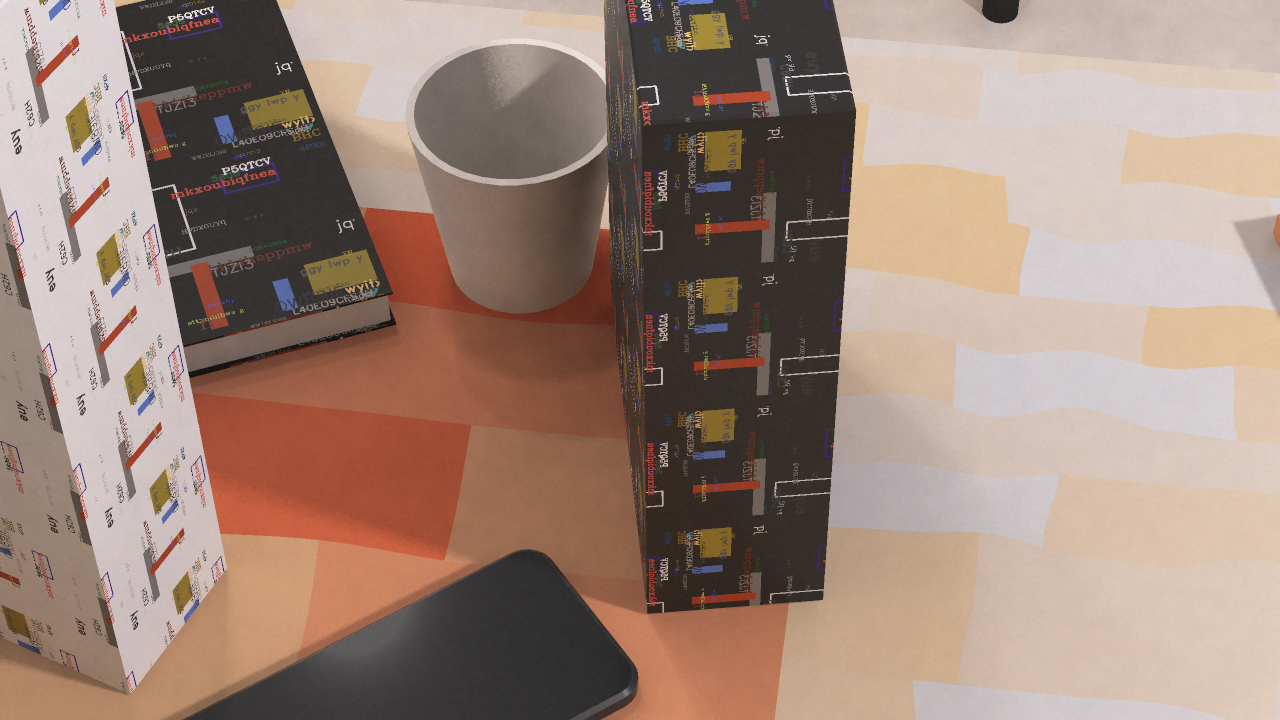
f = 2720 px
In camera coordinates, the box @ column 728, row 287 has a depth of 0.784 metres.
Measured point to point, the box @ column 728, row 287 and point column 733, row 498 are 0.097 metres apart.
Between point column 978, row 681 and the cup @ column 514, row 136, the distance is 0.270 metres.
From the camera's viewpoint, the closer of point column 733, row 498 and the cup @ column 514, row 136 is point column 733, row 498.
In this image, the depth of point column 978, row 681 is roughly 0.879 metres.
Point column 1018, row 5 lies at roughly 2.120 metres from the camera.
